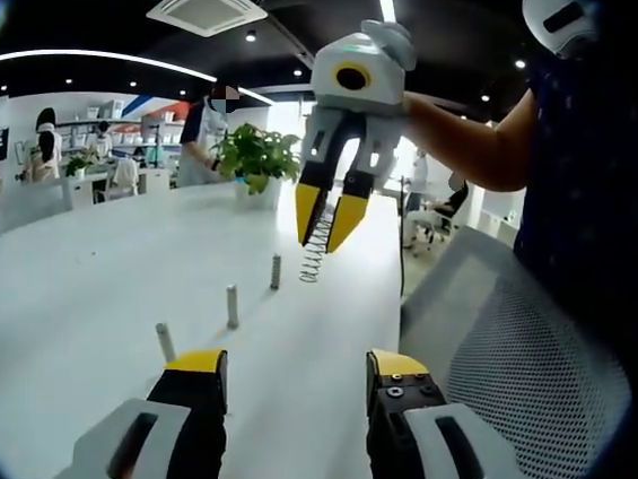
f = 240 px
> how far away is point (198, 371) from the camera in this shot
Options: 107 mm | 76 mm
76 mm
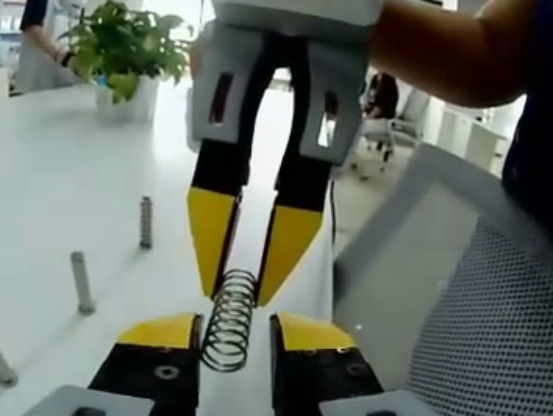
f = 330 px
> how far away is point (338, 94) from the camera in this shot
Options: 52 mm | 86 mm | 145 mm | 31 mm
145 mm
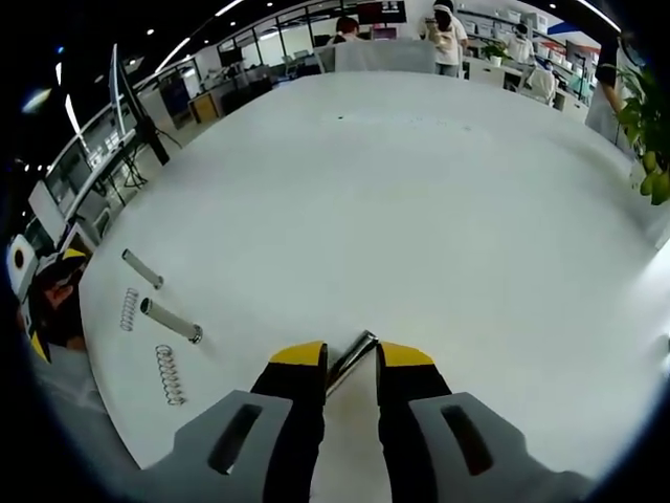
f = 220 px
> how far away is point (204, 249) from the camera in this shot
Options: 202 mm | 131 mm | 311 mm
202 mm
